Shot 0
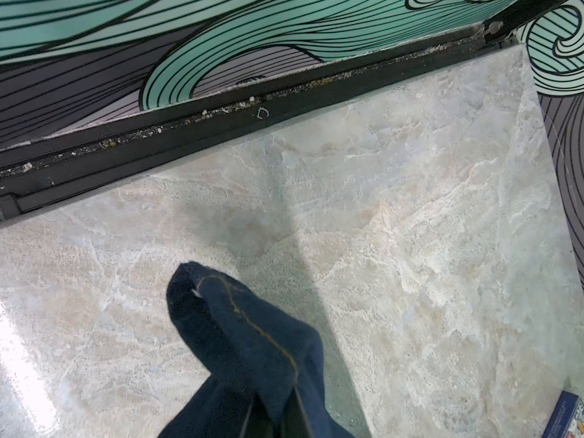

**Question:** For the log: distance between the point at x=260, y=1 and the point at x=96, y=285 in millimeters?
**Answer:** 202 mm

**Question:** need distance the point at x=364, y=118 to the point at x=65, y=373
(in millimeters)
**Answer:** 315 mm

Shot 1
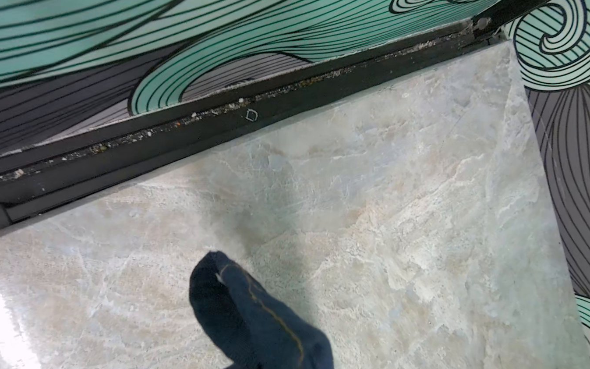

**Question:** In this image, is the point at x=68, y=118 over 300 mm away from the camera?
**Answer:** no

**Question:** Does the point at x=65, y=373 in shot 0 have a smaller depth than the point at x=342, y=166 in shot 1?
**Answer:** yes

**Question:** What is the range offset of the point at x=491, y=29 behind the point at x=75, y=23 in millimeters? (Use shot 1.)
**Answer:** 361 mm

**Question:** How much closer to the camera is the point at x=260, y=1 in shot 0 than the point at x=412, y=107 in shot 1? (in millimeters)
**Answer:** 173 mm

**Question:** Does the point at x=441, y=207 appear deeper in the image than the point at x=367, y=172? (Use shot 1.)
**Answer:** yes

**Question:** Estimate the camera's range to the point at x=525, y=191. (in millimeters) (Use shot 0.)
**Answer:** 437 mm

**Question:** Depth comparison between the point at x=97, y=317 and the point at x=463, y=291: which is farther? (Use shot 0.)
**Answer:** the point at x=463, y=291

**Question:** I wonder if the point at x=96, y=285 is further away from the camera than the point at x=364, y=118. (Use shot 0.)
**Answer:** no

